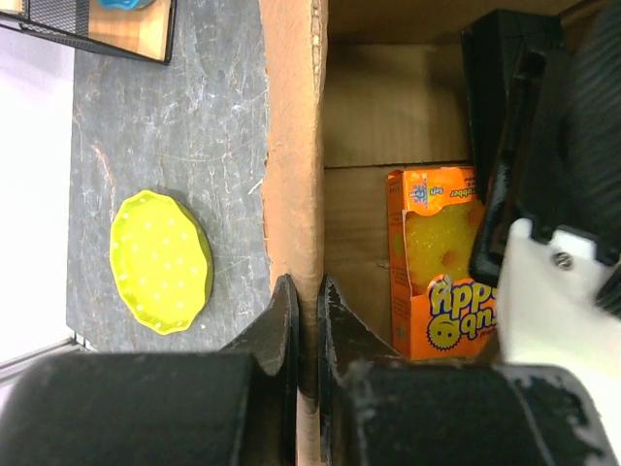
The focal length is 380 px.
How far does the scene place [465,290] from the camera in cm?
26.2

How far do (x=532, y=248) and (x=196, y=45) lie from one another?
463 millimetres

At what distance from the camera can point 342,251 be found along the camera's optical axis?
28.8 cm

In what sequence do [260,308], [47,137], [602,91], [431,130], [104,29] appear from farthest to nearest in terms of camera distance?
1. [47,137]
2. [104,29]
3. [260,308]
4. [431,130]
5. [602,91]

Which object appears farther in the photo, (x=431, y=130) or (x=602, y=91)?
(x=431, y=130)

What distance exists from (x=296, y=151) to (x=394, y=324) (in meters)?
0.20

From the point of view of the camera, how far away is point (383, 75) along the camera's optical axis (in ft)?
0.91

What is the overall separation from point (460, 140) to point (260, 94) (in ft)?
0.78

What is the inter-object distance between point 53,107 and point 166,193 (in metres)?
0.27

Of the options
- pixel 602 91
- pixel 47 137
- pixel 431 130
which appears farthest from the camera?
pixel 47 137

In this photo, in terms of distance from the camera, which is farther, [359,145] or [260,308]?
[260,308]

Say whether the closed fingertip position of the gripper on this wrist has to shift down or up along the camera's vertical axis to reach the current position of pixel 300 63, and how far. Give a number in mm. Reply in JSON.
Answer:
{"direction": "up", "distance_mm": 68}

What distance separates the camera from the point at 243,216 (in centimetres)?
45.8

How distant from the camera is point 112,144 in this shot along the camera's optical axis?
55.9 centimetres

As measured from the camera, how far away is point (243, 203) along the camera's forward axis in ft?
1.49

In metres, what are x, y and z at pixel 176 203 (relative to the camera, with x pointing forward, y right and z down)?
(0.479, -0.177, -0.039)

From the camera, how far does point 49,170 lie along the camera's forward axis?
2.022ft

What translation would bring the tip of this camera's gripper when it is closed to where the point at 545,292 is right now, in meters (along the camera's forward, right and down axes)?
(-0.040, 0.068, -0.002)

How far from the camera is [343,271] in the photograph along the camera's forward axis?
0.947 feet

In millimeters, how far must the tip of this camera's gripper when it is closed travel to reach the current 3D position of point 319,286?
26

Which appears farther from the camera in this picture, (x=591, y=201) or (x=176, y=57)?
(x=176, y=57)

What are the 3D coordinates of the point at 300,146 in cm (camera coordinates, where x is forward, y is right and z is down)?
(11.5, -0.5, -2.7)

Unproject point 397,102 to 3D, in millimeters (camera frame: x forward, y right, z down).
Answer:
(278, 59, -97)

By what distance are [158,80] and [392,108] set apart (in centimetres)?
35.7

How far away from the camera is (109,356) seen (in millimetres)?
34

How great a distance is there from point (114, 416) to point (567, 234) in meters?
0.13

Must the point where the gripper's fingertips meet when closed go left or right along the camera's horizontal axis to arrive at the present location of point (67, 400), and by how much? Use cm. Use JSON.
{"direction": "left", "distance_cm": 1.9}
